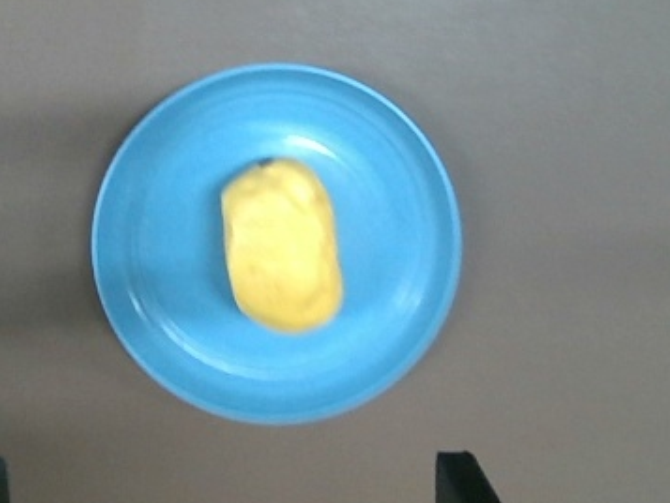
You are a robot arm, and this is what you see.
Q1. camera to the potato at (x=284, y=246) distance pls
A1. 0.362 metres

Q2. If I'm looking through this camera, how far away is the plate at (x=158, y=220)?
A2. 0.393 metres

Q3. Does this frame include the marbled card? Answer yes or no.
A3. no

